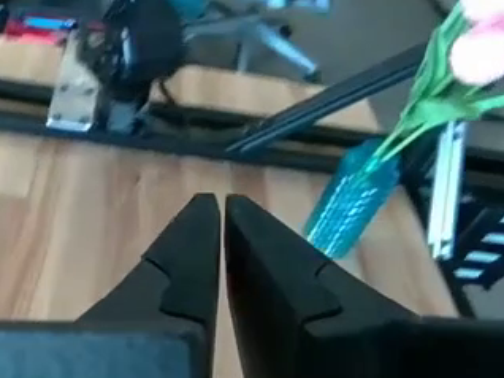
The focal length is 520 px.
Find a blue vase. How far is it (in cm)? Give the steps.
Pixel: (358, 189)
Endpoints: (329, 181), (375, 213)
Size in pixels = √((375 − 329)² + (213 − 181)²) = 56 px
Actual size ≈ 5.2 cm
Depth = focal length × actual size / size in pixels = 520 × 5.2 / 56 = 48.3 cm
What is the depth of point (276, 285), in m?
0.07
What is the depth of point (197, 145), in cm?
60.8
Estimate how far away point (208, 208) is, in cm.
9.6
